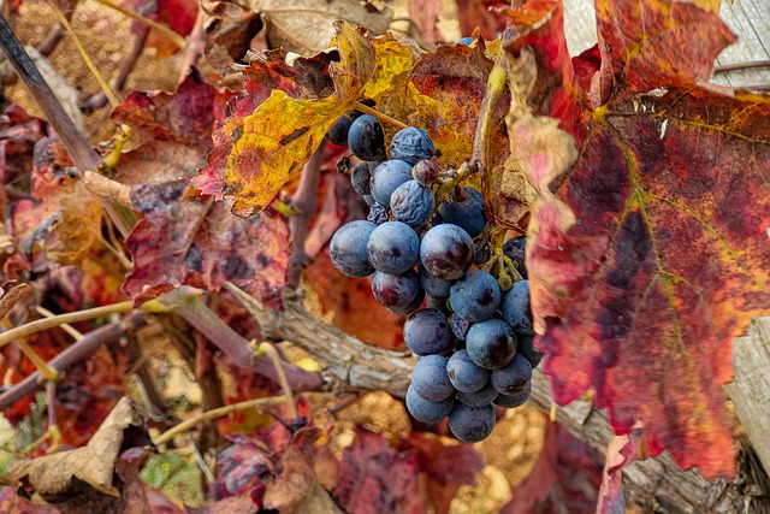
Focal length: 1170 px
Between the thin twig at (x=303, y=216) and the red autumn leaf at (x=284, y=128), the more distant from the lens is the thin twig.
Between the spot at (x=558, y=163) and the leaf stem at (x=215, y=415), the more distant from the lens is the leaf stem at (x=215, y=415).
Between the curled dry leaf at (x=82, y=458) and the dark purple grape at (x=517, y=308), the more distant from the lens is the curled dry leaf.
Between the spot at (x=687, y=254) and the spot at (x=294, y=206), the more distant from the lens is the spot at (x=294, y=206).
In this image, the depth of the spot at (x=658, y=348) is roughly 27.1cm.
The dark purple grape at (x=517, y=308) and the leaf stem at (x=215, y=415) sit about 21.8cm from each other.
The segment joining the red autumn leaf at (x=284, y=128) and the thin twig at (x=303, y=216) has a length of 15.0cm.
